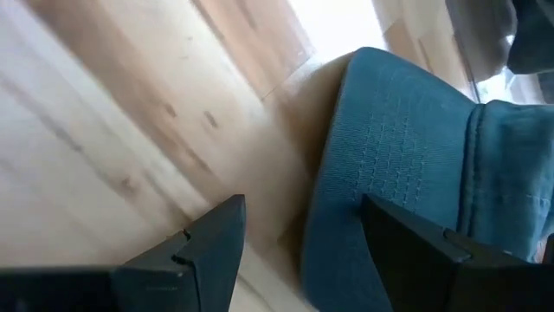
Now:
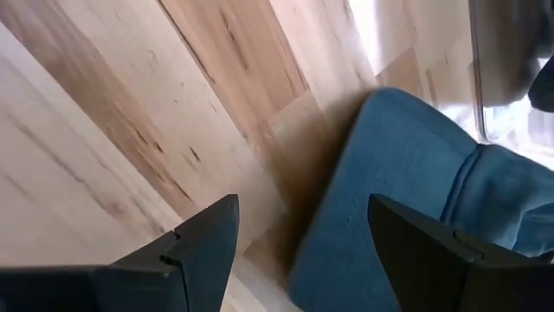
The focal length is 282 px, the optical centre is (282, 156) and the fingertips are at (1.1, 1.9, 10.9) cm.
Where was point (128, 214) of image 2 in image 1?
[139, 191]
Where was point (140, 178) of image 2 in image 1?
[152, 149]
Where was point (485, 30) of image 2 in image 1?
[457, 6]
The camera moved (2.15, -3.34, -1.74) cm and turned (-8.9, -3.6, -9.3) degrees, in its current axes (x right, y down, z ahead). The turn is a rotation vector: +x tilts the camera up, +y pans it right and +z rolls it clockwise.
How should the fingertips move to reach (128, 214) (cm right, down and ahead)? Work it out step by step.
Same point in image 1: (139, 191)
Lens distortion: small
With the camera's turn undone = (139, 191) rotated by (8.9, 3.6, 9.3) degrees = (161, 125)
Parallax in y = 125 - 214 = -89 px
Pixels from centre = 125 - 156 = -31 px
Depth = (focal length * move down - pixels from centre * move ahead) / parallax = (282 * (-3.34) - (-31) * (-1.74)) / (-89) = (-941.88 - 53.94) / (-89) = -995.82 / (-89) = 11.2 cm
Right of the camera = (x - centre x) * depth / focal length = (128 - 282) * 11.2 / 282 = -6.1 cm
Down from the camera = (y - centre y) * depth / focal length = (214 - 156) * 11.2 / 282 = 2.3 cm
Offset = (right, down, depth) - fingertips = (-6.1, 2.3, 11.2) - (1.1, 1.9, 10.9) = (-7.2, 0.4, 0.3) cm
Would closing now pinch that exact spot? no
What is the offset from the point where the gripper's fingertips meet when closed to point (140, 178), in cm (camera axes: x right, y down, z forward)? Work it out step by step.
Same point in image 1: (152, 149)
Lens distortion: small
With the camera's turn undone = (152, 149) rotated by (8.9, 3.6, 9.3) degrees = (177, 86)
Parallax in y = 86 - 178 = -92 px
Pixels from centre = 86 - 156 = -70 px
Depth = (focal length * move down - pixels from centre * move ahead) / parallax = (282 * (-3.34) - (-70) * (-1.74)) / (-92) = (-941.88 - 121.8) / (-92) = -1063.68 / (-92) = 11.6 cm
Right of the camera = (x - centre x) * depth / focal length = (140 - 282) * 11.6 / 282 = -5.8 cm
Down from the camera = (y - centre y) * depth / focal length = (178 - 156) * 11.6 / 282 = 0.9 cm
Offset = (right, down, depth) - fingertips = (-5.8, 0.9, 11.6) - (1.1, 1.9, 10.9) = (-6.9, -1.0, 0.7) cm
Would closing now pinch that exact spot? no
